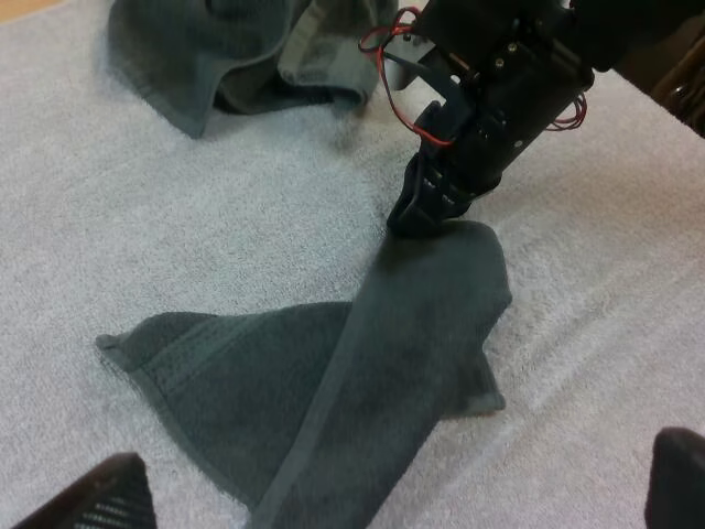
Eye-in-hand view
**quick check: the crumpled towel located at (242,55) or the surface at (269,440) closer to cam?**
Should be the surface at (269,440).

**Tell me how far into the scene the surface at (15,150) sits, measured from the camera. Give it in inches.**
It's roughly 20.3 in from the lens.

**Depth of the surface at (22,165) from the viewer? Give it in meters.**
Its depth is about 0.508 m.

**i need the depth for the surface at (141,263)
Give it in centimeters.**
Estimated at 46.4 cm.

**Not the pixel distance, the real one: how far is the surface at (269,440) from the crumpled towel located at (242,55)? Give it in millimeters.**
Roughly 316 mm.

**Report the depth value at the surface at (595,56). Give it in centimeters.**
35.5 cm, roughly.

